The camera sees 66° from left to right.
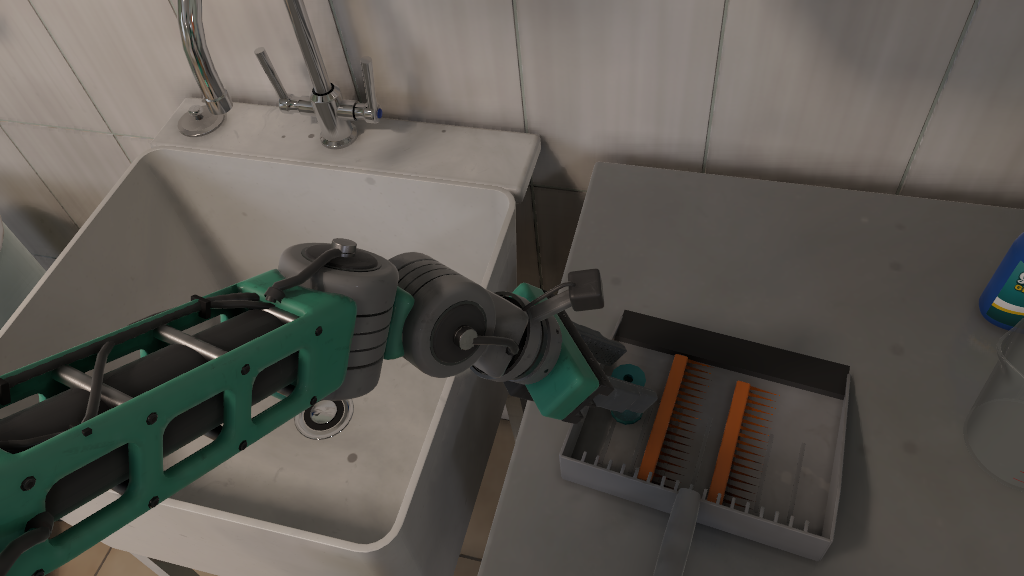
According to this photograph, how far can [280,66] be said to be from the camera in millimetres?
1107

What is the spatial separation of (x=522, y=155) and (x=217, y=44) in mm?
461

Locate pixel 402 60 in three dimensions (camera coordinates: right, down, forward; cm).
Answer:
(-14.5, -30.1, 104.2)

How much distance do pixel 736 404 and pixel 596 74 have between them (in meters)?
0.442

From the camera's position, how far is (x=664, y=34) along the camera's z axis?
0.911m

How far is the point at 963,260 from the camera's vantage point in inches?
35.09

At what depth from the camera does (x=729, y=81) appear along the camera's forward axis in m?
0.937

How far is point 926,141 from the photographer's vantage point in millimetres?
932

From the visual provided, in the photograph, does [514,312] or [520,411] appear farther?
[520,411]

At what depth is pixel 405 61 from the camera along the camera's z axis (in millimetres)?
1042

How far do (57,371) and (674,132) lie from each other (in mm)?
817

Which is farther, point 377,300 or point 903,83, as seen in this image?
point 903,83

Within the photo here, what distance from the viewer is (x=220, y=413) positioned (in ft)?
1.300

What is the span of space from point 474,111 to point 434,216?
0.154 m

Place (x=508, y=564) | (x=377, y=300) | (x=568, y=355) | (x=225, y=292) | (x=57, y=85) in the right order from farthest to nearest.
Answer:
(x=57, y=85) → (x=508, y=564) → (x=568, y=355) → (x=377, y=300) → (x=225, y=292)

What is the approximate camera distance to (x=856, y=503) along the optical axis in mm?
731

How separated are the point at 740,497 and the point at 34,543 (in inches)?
23.71

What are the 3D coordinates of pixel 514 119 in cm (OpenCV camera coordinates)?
(0.3, -22.9, 107.1)

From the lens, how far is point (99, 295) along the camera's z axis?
107.4 centimetres

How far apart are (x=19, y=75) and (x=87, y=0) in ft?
0.878

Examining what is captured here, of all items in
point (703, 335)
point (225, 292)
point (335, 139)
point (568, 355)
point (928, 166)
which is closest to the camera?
point (225, 292)

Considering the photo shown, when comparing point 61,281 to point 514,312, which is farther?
point 61,281

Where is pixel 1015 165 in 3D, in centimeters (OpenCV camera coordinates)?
(59.2, -14.4, 92.6)
